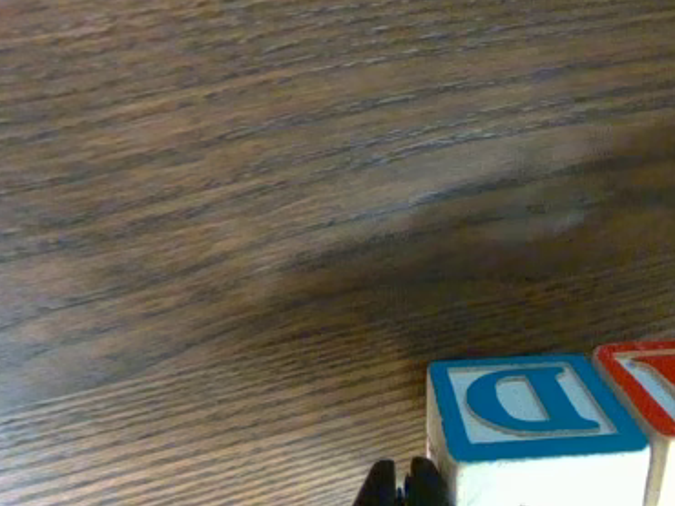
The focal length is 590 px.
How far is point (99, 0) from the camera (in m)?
0.077
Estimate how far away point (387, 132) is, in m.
0.096
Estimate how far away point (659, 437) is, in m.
0.085
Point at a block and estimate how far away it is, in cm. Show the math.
Location: (537, 437)
Opposite edges: (449, 484), (646, 477)
Span in the image = sqrt((646 - 449)^2 + (484 - 477)^2) = 197 px
Real span: about 2.8 cm
Distance from the camera = focal length * real span / span in the image = 590 * 2.8 / 197 = 8.4 cm
